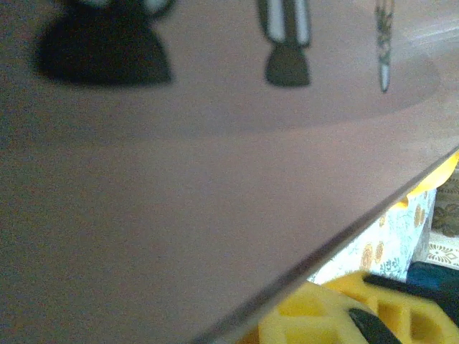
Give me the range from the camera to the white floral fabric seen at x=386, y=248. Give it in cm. 33.8 cm
